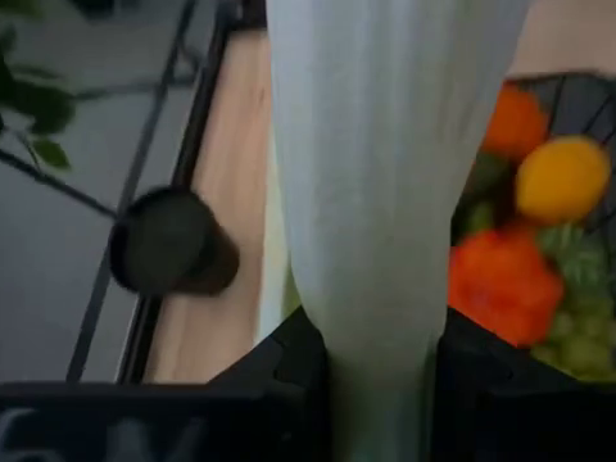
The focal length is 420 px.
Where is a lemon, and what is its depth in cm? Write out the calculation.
Position in the image: (561, 180)
Edge pixels: (516, 180), (607, 180)
Size in the image = 607 - 516 = 91 px
Physical size ~ 6.1 cm
Distance from the camera = focal length * physical size / size in the image = 420 * 6.1 / 91 = 28.2 cm
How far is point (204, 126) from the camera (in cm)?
59.5
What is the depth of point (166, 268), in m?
0.415
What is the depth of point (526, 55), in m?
0.472
